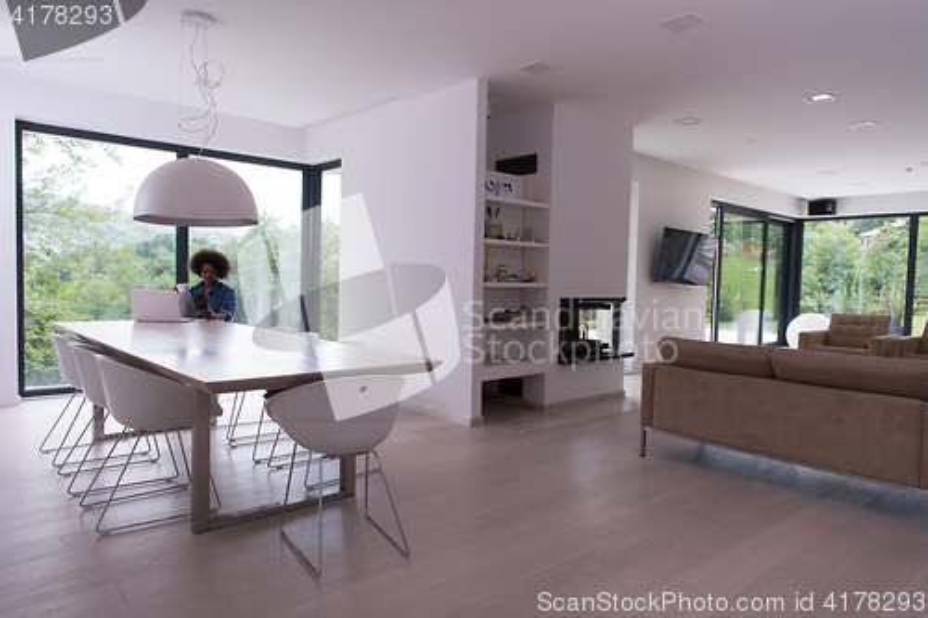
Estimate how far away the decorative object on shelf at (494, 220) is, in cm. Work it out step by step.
Edge pixels: (494, 207), (494, 239)
Real size ≈ 26.9 cm
Size in the image = 239 − 207 = 32 px
Focal length ≈ 600 px
Distance from the camera = focal length × real size ÷ size in the image = 600 × 26.9 ÷ 32 = 504.4 cm
